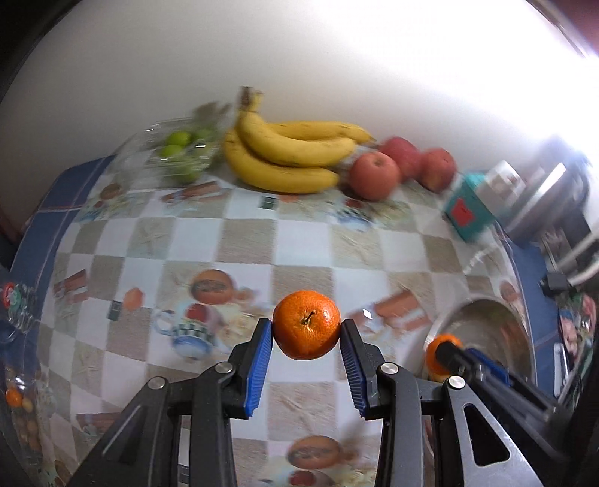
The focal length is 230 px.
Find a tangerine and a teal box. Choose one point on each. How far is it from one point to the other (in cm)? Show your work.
Tangerine: at (306, 320), depth ≈ 11.4 cm
Teal box: at (467, 212), depth ≈ 28.2 cm
Offset in the image plane ≈ 27.2 cm
Depth offset = 28.2 - 11.4 = 16.8 cm
Straight-line distance = √(offset in the image plane² + depth offset²) = √(27.2² + 16.8²) = 32.0 cm
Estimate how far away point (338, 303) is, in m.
0.239
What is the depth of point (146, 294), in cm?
22.0
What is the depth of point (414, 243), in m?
0.288
